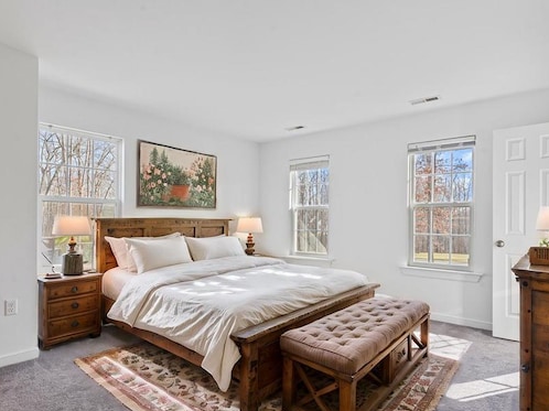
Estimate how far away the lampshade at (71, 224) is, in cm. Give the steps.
Opposite edges: (53, 225), (91, 226)
Real span ≈ 36.2 cm
Apparent span = √((91 − 53)² + (226 − 225)²) = 38 px
Focal length ≈ 340 px
Distance = focal length × real span / apparent span = 340 × 36.2 / 38 = 323.9 cm
